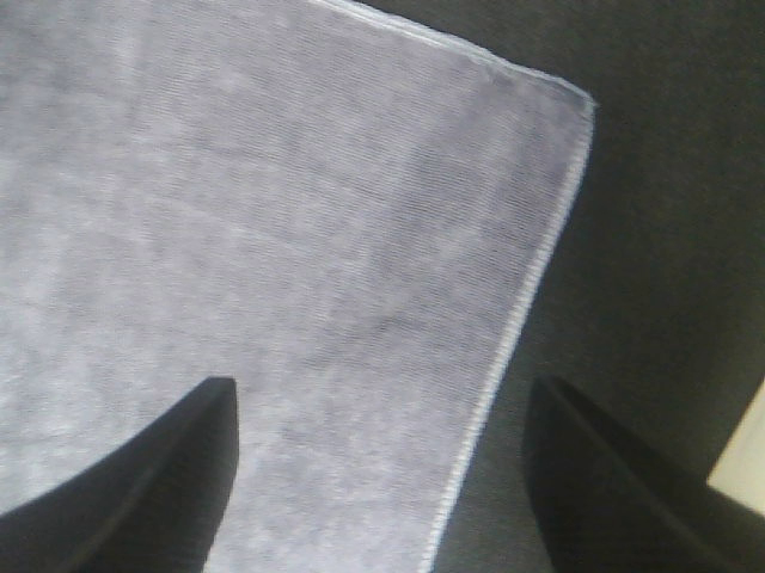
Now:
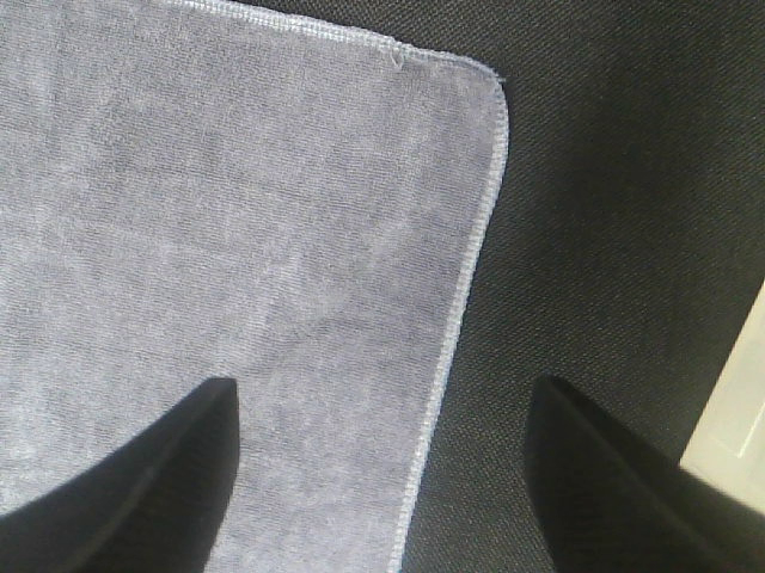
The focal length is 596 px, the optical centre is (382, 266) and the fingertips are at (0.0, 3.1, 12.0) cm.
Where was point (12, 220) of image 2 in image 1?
[79, 186]
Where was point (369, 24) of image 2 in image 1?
[466, 34]
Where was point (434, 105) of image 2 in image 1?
[518, 120]
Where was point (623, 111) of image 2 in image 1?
[689, 145]
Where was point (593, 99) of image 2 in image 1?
[663, 131]
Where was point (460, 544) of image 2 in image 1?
[491, 550]
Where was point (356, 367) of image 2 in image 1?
[411, 367]
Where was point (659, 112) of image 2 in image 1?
[722, 151]
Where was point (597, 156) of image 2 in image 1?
[661, 186]
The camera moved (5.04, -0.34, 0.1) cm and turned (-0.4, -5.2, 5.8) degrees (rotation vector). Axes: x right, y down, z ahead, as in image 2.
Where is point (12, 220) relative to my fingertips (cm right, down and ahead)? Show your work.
In image 1: (79, 186)
Lens distortion: small
Without the rotation = (79, 186) rotated by (0.4, 5.2, -5.8) degrees = (138, 212)
Shift in x = 138 − 12 = 126 px
Pixels from centre = 138 − 382 = -244 px
Depth = (focal length × move right − pixels from centre × move ahead) / shift = (596 × 5.04 − (-244) × 0.1) / 126 = (3003.84 − (-24.4)) / 126 = 3028.24 / 126 = 24.0 cm
Right of the camera ≈ -14.7 cm
Down from the camera ≈ -1.8 cm
Offset = (right, down, depth) − fingertips = (-14.7, -1.8, 24.0) − (0.0, 3.1, 12.0) = (-14.7, -4.9, 12.0) cm
Between the fingers? no
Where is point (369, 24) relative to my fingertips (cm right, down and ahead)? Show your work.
In image 1: (466, 34)
Lens distortion: small
Without the rotation = (466, 34) rotated by (0.4, 5.2, -5.8) degrees = (498, 15)
Shift in x = 498 − 369 = 129 px
Pixels from centre = 498 − 382 = 116 px
Depth = (focal length × move right − pixels from centre × move ahead) / shift = (596 × 5.04 − 116 × 0.1) / 129 = (3003.84 − 11.6) / 129 = 2992.24 / 129 = 23.2 cm
Right of the camera = (x − centre x) × depth / focal length = (369 − 382) × 23.2 / 596 = -0.5 cm
Down from the camera = (y − centre y) × depth / focal length = (24 − 266) × 23.2 / 596 = -9.4 cm
Offset = (right, down, depth) − fingertips = (-0.5, -9.4, 23.2) − (0.0, 3.1, 12.0) = (-0.5, -12.5, 11.2) cm
Between the fingers? no
